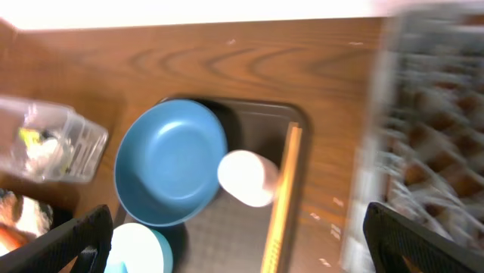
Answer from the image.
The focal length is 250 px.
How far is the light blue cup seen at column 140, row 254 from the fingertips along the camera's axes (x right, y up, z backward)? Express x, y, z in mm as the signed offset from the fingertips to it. -159, -155, -295
